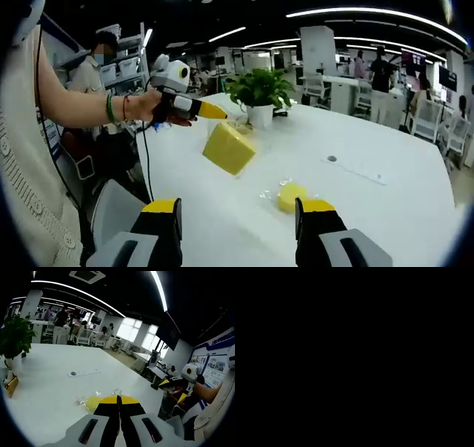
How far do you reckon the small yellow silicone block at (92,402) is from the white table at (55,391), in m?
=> The direct distance between the small yellow silicone block at (92,402) and the white table at (55,391) works out to 0.21 m.
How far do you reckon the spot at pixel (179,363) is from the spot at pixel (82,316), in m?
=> The direct distance between the spot at pixel (179,363) and the spot at pixel (82,316) works out to 5.58 m.
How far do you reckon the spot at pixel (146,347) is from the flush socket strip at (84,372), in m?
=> The direct distance between the spot at pixel (146,347) and the flush socket strip at (84,372) works out to 4.96 m.
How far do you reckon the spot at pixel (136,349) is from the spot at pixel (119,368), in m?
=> The direct distance between the spot at pixel (136,349) and the spot at pixel (119,368) works out to 4.48 m.
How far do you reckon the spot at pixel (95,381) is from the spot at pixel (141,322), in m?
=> The direct distance between the spot at pixel (95,381) and the spot at pixel (141,322) works out to 5.58 m.
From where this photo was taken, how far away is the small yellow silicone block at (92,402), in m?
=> The z-distance from the camera to the small yellow silicone block at (92,402) is 0.31 m.
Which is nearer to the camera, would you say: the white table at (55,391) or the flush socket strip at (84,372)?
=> Looking at the white table at (55,391) and the flush socket strip at (84,372), the camera sits closer to the white table.
